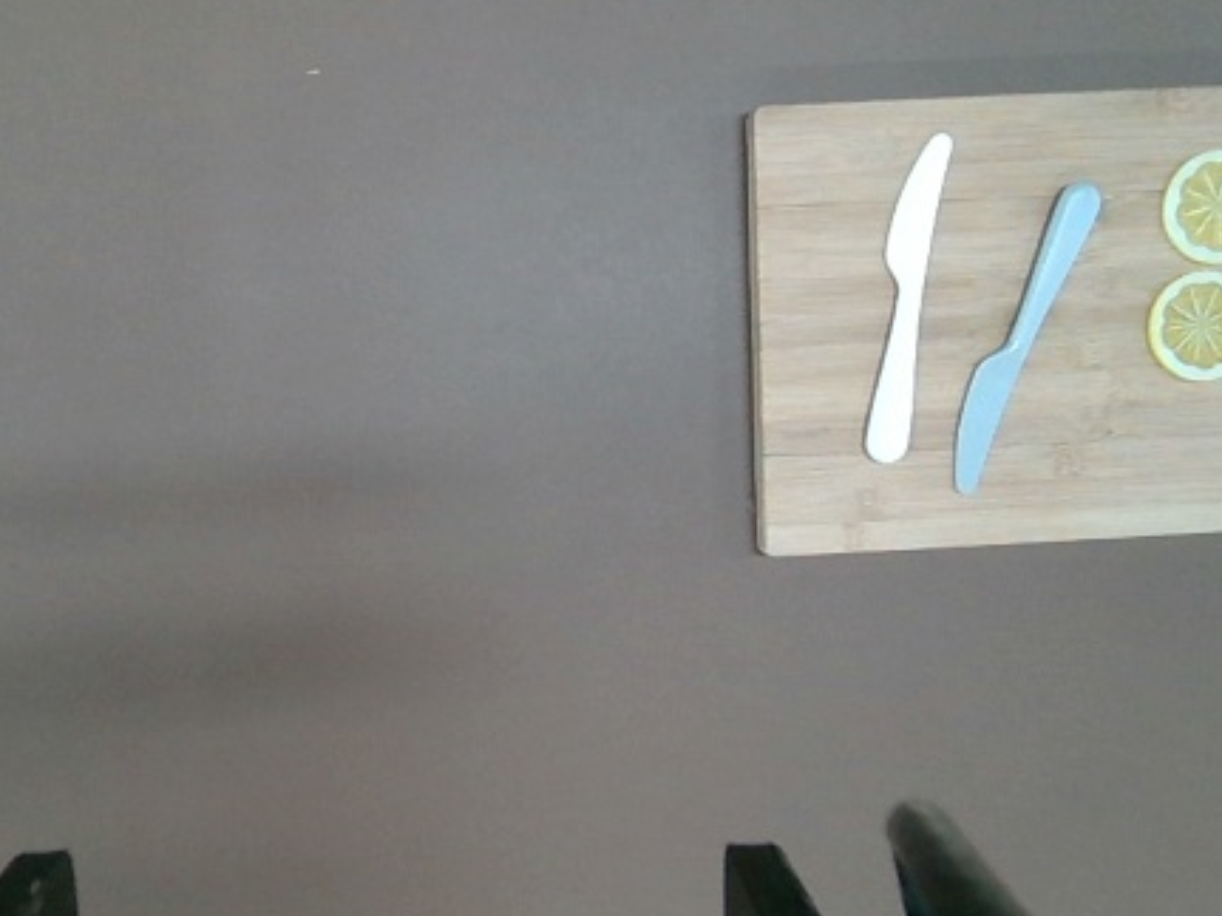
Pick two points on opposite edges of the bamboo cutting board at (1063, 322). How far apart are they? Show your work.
Physical size: about 23.7 cm
Opposite edges: (1055, 93), (1072, 538)
Size in the image = sqrt((1072 - 1055)^2 + (538 - 93)^2) = 445 px
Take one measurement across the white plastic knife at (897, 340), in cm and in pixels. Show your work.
Physical size: about 16.5 cm
Opposite edges: (880, 461), (926, 146)
Size in the image = sqrt((926 - 880)^2 + (461 - 146)^2) = 318 px
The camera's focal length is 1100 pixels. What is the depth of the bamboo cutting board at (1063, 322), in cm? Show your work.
Depth = focal length * physical size / size in the image = 1100 * 23.7 / 445 = 58.6 cm
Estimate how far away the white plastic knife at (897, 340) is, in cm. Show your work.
Depth = focal length * physical size / size in the image = 1100 * 16.5 / 318 = 57.1 cm
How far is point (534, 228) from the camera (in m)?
0.581
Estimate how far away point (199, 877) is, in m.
0.616
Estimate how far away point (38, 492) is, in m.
0.592
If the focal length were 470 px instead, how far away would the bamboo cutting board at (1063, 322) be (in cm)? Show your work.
Depth = focal length * physical size / size in the image = 470 * 23.7 / 445 = 25.0 cm
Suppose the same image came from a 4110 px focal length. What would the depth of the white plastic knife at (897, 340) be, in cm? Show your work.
Depth = focal length * physical size / size in the image = 4110 * 16.5 / 318 = 213.3 cm
